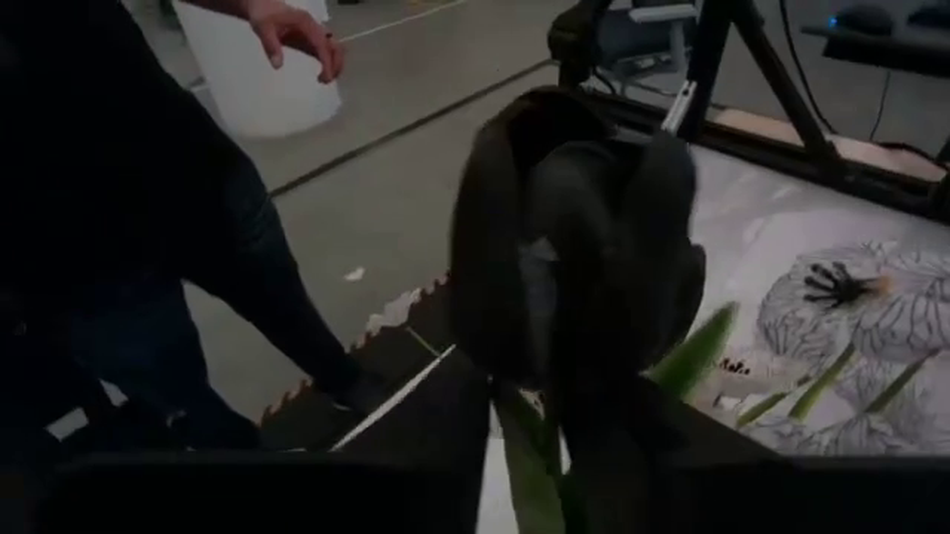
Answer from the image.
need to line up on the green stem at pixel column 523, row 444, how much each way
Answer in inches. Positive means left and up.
(0.1, -0.6)
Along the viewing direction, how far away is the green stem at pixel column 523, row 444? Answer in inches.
4.0
